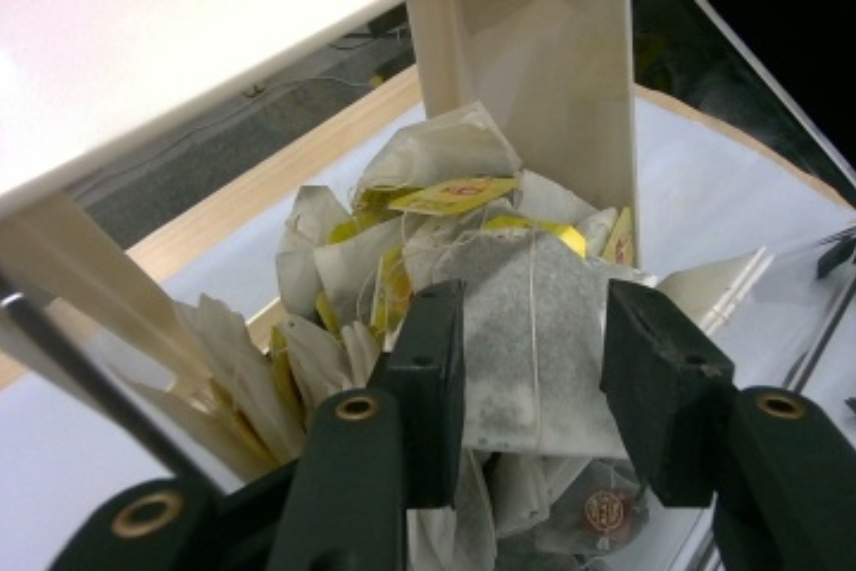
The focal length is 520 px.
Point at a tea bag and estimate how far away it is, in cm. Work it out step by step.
Location: (317, 215)
Edge pixels: (288, 307), (328, 188)
Apparent size = √((328 − 288)² + (307 − 188)²) = 126 px
True size ≈ 3.7 cm
Distance = focal length × true size / apparent size = 520 × 3.7 / 126 = 15.3 cm
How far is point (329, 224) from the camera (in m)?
0.149
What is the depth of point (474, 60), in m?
0.161
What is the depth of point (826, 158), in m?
0.112
